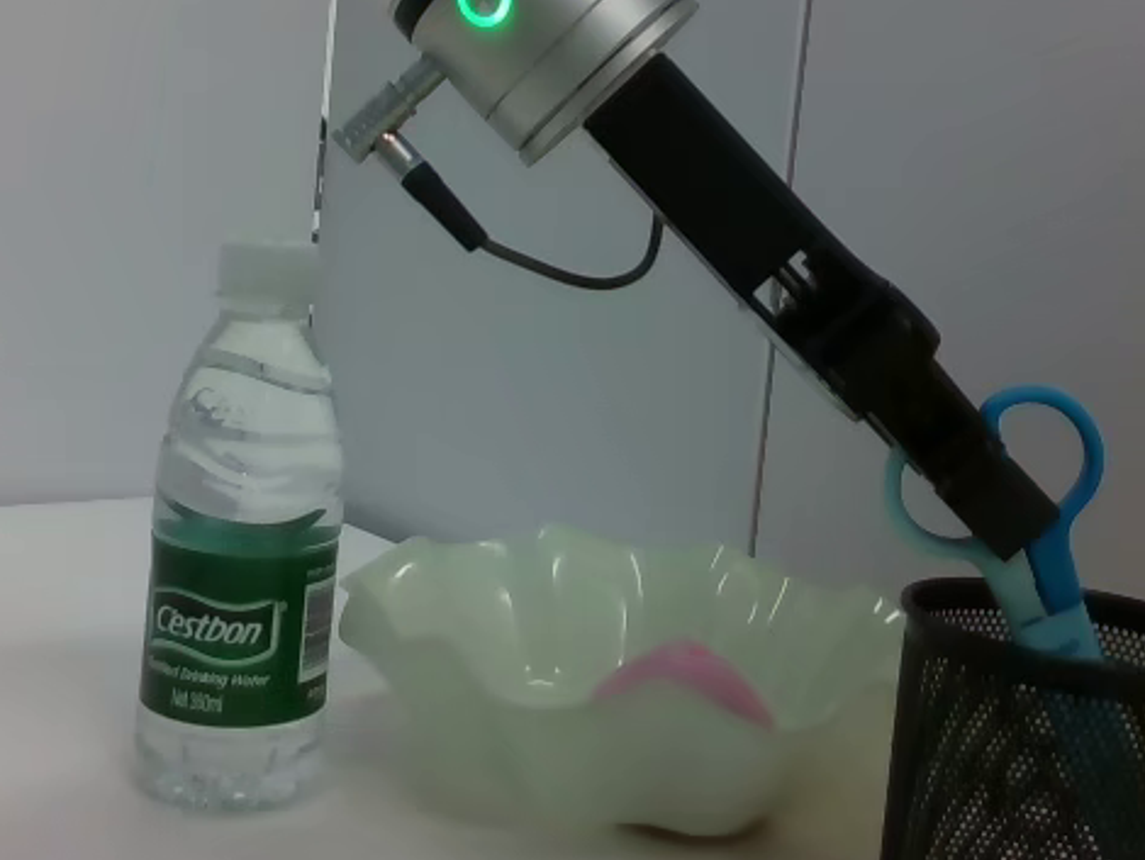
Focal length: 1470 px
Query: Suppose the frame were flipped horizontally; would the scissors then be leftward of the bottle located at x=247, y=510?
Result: yes
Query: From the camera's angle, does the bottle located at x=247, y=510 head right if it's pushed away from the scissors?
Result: no
